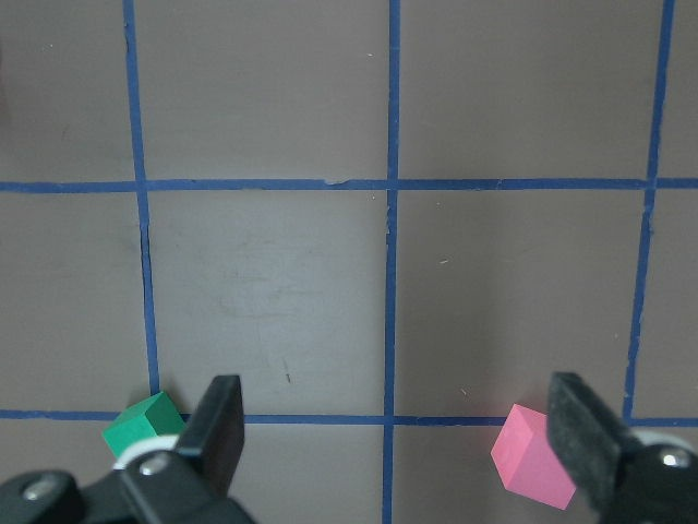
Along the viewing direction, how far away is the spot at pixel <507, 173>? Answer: Approx. 47.0 cm
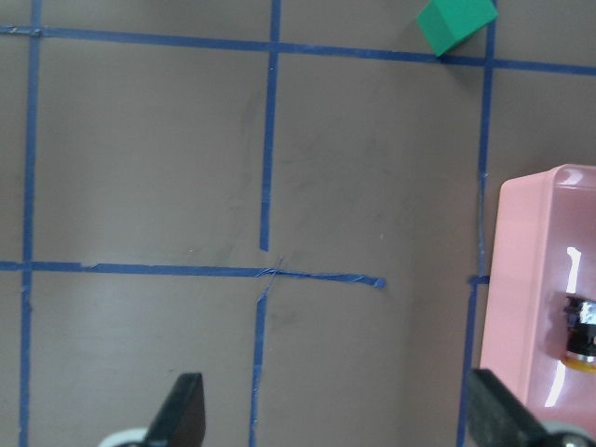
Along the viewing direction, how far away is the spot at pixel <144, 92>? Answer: Approx. 44.3 cm
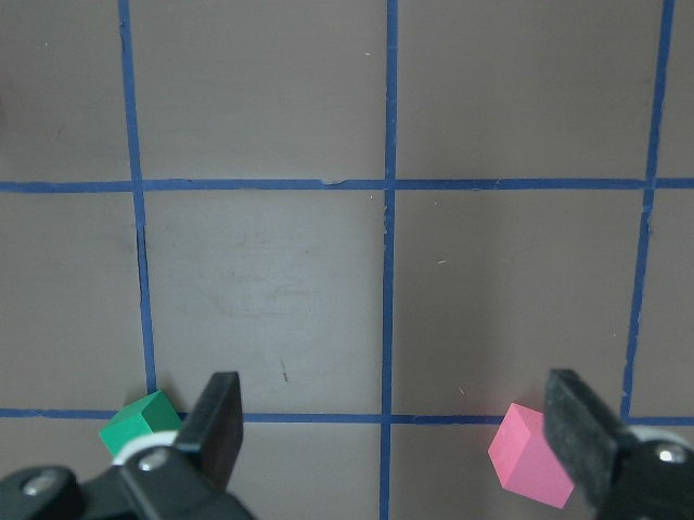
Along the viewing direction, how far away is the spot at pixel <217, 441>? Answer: Approx. 12.0 cm
